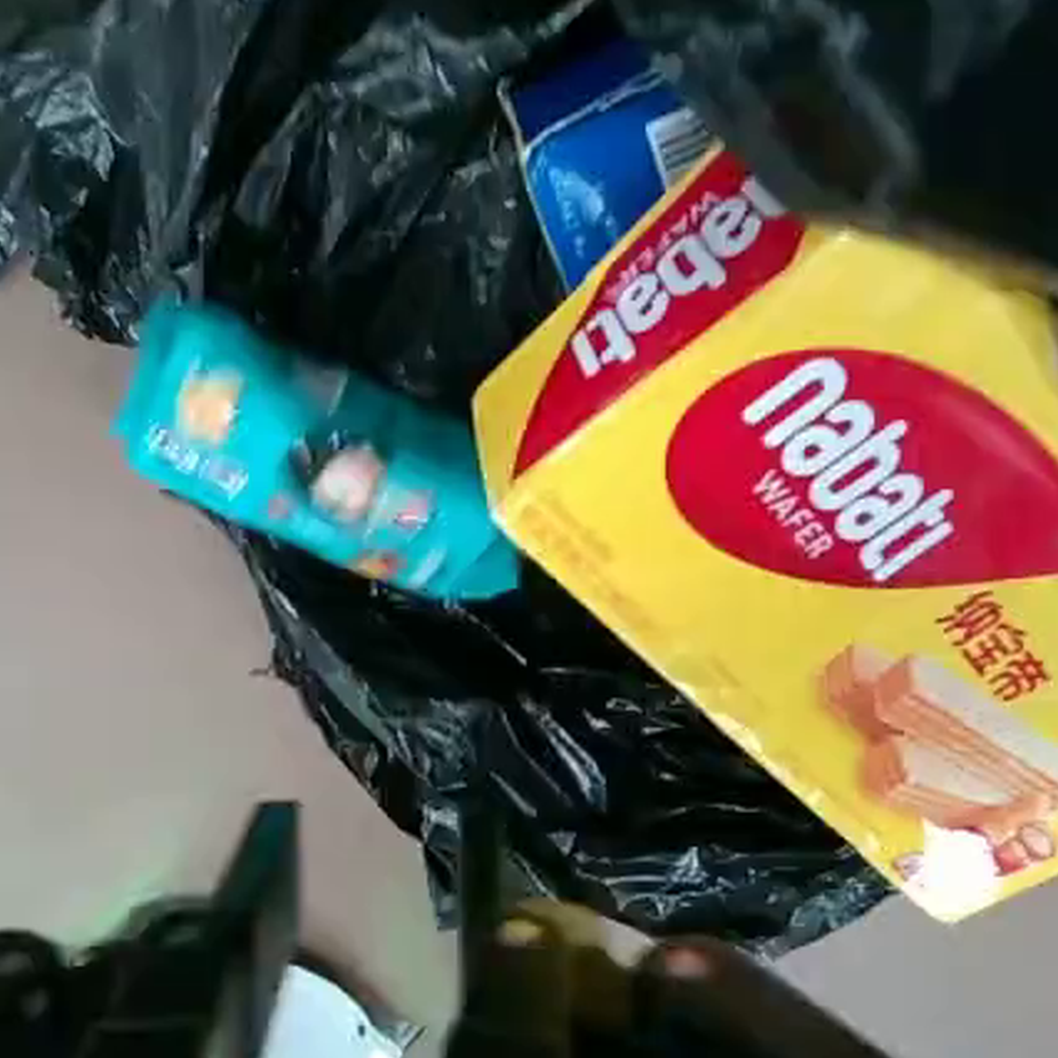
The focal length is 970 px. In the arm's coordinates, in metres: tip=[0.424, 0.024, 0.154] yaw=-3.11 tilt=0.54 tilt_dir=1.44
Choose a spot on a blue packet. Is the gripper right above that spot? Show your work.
Blue packet: at (612, 145)
Going straight down, the gripper lands at: (443, 486)
Error right in the image: about 0.033 m
Error up in the image: about 0.085 m
Image right, in the arm's axes = (cos(yaw), sin(yaw)) = (cos(-3.11), sin(-3.11)) = (-1.000, -0.032)
Image up, in the arm's axes = (-sin(yaw), cos(yaw)) = (0.032, -1.000)
Move = error right * image right + error up * image up = 0.033 * (-1.000, -0.032) + 0.085 * (0.032, -1.000) = (-0.030, -0.086) m
Target = tip + move = (0.424, 0.024) + (-0.030, -0.086) = (0.394, -0.062) m
Length of the move = sqrt((-0.030)^2 + (-0.086)^2) = 0.091 m
Lined up (within 0.02 m)? 0.091 >= 0.02, so no
